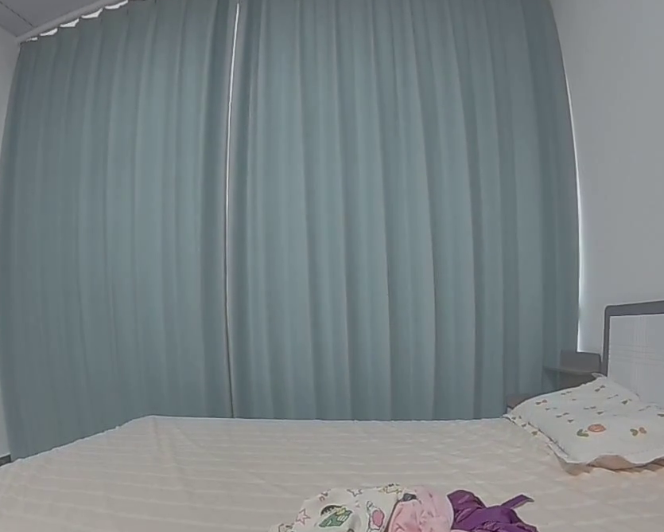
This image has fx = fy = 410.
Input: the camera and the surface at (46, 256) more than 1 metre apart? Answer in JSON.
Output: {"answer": true}
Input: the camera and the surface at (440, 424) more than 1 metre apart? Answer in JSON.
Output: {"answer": true}
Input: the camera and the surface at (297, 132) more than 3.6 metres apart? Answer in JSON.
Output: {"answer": false}
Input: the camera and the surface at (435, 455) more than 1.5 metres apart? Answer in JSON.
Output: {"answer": false}
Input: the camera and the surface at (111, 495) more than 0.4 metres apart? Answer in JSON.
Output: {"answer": true}
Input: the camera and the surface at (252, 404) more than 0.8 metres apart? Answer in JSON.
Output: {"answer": true}
